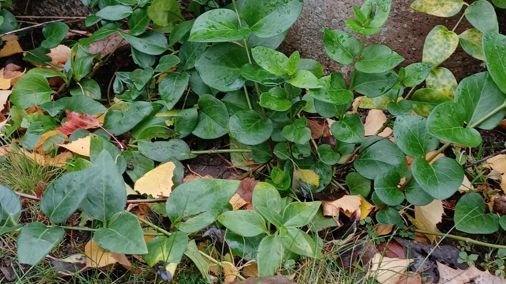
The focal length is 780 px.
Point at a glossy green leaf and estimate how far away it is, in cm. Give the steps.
Pixel: (199, 202)
Endpoints: (170, 217), (238, 181)
Apparent size = √((238 - 170)² + (217 - 181)²) = 77 px
Real size ≈ 6.2 cm
Distance = focal length × real size / apparent size = 780 × 6.2 / 77 = 62.8 cm
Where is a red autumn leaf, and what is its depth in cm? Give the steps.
Pixel: (77, 122)
Endpoints: (56, 129), (97, 119)
Apparent size = √((97 - 56)² + (129 - 119)²) = 42 px
Real size ≈ 3.9 cm
Distance = focal length × real size / apparent size = 780 × 3.9 / 42 = 72.4 cm
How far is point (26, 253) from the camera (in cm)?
56.3
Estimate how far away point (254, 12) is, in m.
0.660
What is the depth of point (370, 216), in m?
0.679
